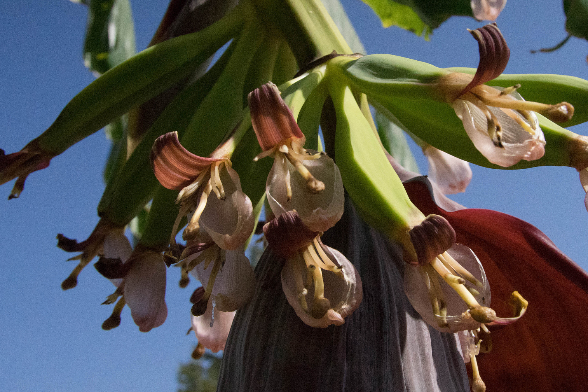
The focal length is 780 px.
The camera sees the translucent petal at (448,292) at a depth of 230 millimeters.
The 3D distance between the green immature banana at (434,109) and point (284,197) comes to 74 millimeters.
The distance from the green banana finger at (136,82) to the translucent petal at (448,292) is 161 millimeters.
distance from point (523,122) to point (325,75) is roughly 88 millimeters
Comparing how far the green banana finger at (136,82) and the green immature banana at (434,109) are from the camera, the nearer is the green immature banana.
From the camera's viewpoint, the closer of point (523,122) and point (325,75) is point (523,122).
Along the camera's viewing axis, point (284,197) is 222 millimeters out.
